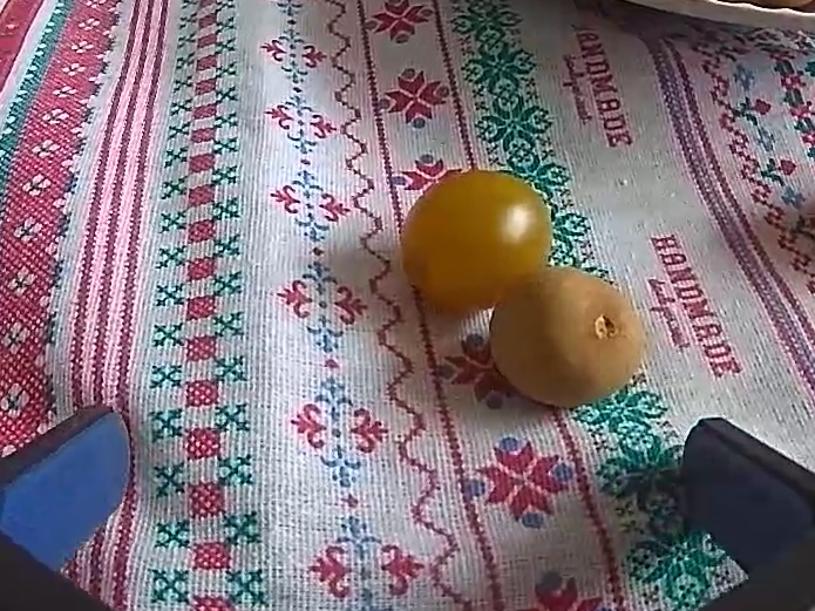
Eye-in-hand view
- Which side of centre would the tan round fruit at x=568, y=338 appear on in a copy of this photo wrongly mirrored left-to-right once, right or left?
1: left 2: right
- 1
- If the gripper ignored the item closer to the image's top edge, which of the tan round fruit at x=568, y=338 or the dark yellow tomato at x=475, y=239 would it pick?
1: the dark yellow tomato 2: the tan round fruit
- 2
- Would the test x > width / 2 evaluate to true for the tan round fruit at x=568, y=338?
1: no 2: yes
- 2
